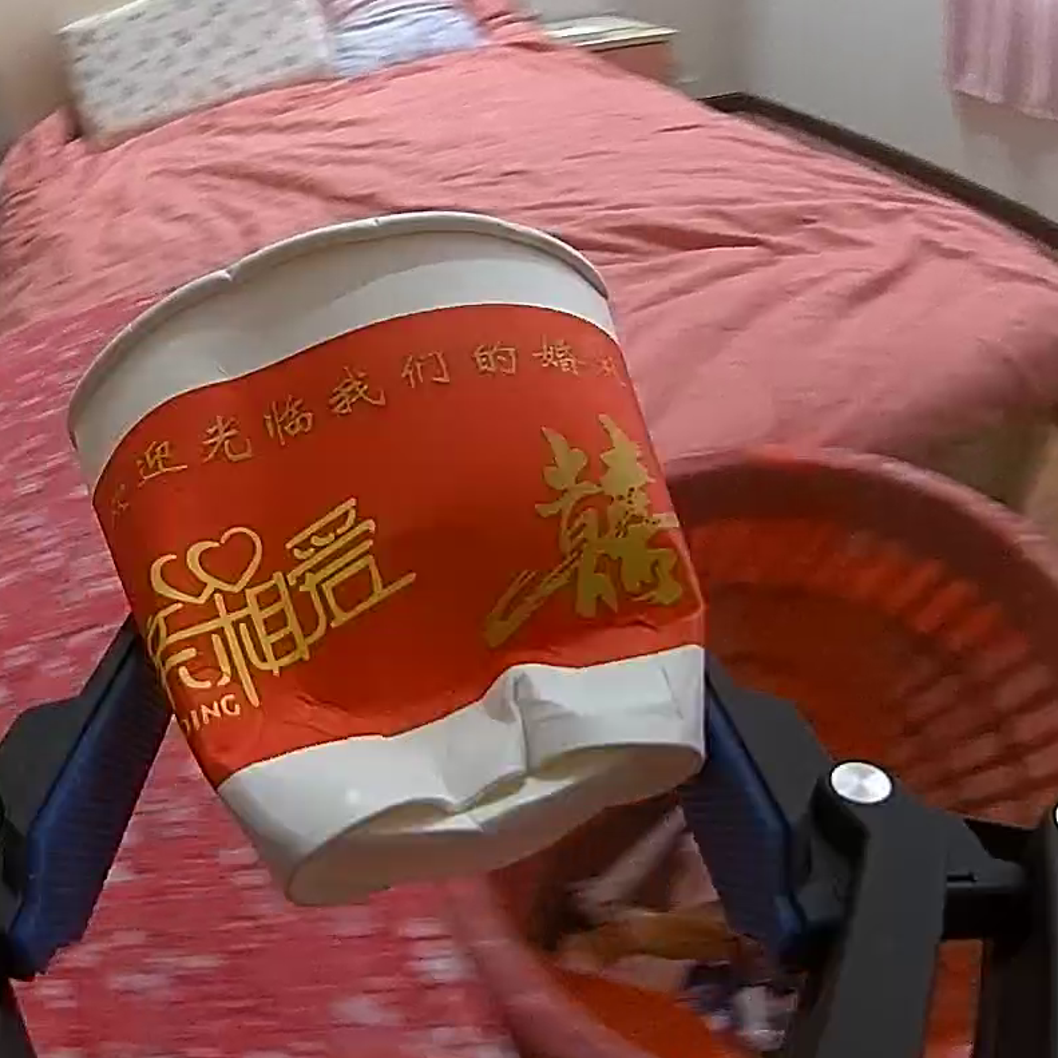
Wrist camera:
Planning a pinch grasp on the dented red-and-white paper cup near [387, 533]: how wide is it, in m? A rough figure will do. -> I'd estimate 0.06 meters.
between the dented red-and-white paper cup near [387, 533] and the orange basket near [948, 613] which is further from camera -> the orange basket
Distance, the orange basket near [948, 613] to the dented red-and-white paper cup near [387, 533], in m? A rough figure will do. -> That's roughly 0.33 meters.
